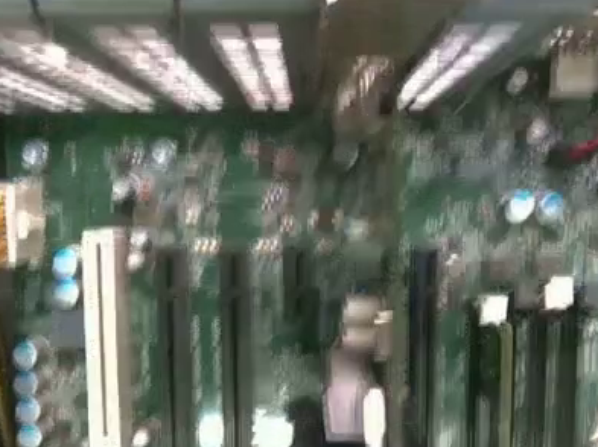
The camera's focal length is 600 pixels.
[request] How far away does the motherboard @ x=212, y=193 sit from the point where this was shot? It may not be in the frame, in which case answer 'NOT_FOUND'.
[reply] 19.6 centimeters.
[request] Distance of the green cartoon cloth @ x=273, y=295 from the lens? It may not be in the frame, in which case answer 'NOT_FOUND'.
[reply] NOT_FOUND
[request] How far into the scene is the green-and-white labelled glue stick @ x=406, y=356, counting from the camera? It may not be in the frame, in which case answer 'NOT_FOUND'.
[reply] NOT_FOUND
